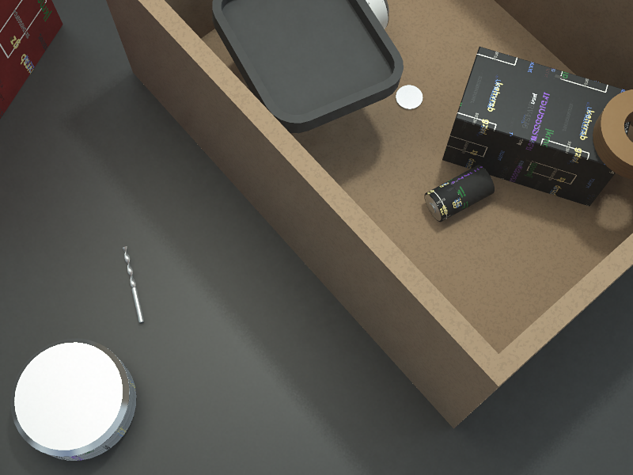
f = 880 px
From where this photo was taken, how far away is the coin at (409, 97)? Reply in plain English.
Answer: About 74.6 cm.
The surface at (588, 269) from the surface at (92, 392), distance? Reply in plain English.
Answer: Looks like 39.0 cm.
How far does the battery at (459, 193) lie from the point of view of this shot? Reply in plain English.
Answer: It's roughly 69.0 cm from the lens.
